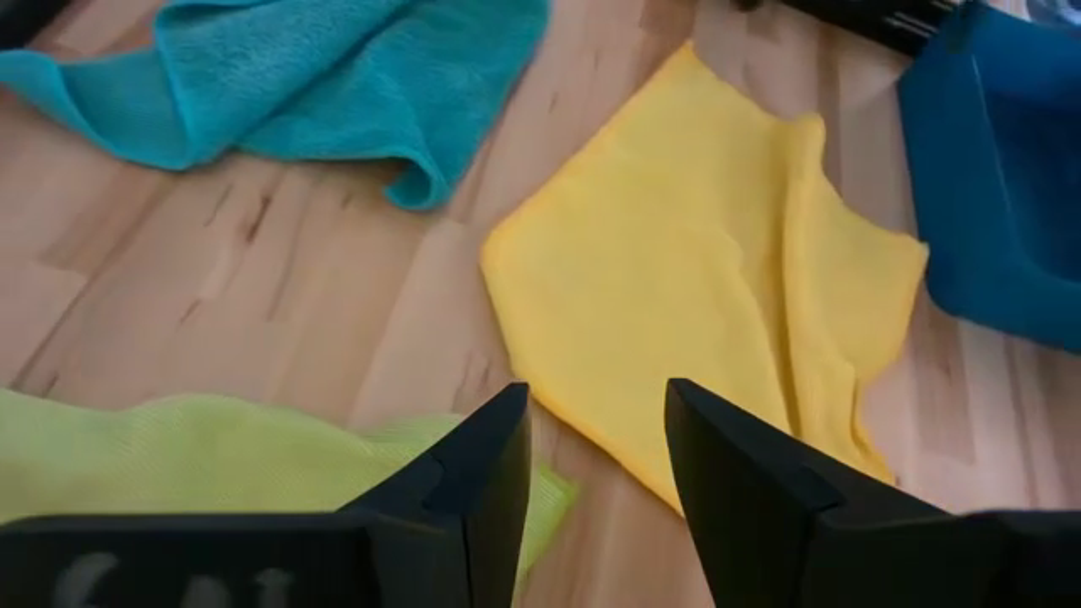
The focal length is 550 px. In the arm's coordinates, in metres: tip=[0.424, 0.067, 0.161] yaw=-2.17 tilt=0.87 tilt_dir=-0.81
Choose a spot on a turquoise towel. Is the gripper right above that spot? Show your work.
Turquoise towel: pixel (306, 73)
Going straight down, the gripper lands at: (483, 514)
Error right in the image ~ -0.117 m
Error up in the image ~ 0.226 m
Image right, in the arm's axes = (cos(yaw), sin(yaw)) = (cos(-2.17), sin(-2.17)) = (-0.564, -0.826)
Image up, in the arm's axes = (-sin(yaw), cos(yaw)) = (0.826, -0.564)
Move = error right * image right + error up * image up = -0.117 * (-0.564, -0.826) + 0.226 * (0.826, -0.564) = (0.253, -0.031) m
Target = tip + move = (0.424, 0.067) + (0.253, -0.031) = (0.677, 0.036) m
Distance to move = sqrt(0.253**2 + (-0.031)**2) = 0.255 m
Lined up (within 0.02 m)? 0.255 >= 0.02, so no
